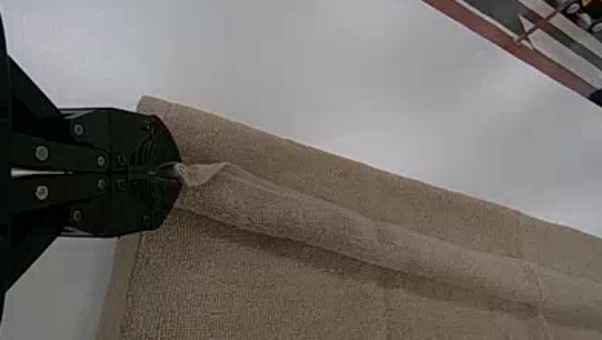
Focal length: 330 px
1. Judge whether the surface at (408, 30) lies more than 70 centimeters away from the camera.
no
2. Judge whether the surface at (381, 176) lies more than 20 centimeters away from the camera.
yes
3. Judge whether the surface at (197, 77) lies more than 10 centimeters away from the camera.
yes
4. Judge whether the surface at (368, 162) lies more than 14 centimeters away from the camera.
yes
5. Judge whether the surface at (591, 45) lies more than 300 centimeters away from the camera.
yes
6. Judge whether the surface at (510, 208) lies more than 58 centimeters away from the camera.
no
